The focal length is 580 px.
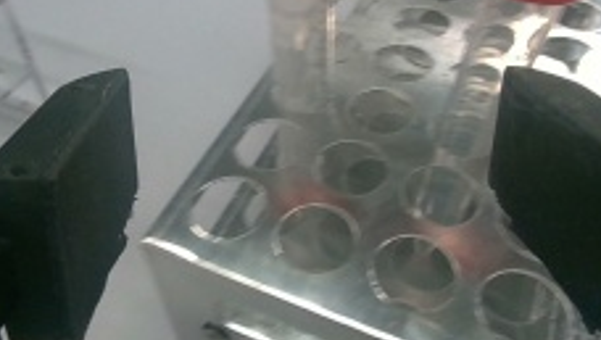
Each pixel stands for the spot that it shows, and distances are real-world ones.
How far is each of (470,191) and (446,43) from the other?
0.199 ft

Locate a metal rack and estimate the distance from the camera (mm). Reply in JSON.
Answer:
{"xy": [401, 283], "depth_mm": 131}

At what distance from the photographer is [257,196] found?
0.15 meters

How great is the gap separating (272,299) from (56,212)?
0.230ft

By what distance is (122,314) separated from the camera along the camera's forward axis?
0.21m

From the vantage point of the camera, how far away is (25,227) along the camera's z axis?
7.0 cm

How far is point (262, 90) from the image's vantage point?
0.568 feet

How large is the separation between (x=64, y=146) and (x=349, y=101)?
10.7 centimetres

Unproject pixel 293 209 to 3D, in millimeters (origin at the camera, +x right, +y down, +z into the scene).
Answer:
(-2, 10, 144)

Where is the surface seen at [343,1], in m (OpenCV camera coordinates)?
(0.016, -0.061, 0.204)

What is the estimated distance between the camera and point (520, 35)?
124 millimetres

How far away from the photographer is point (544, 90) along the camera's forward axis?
0.302 ft

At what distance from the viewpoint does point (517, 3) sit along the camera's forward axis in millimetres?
117

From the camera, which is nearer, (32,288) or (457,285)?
(32,288)

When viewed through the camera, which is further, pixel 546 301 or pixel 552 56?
pixel 552 56

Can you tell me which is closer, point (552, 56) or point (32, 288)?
point (32, 288)

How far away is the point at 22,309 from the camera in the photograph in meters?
0.07

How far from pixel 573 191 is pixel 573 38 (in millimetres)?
123
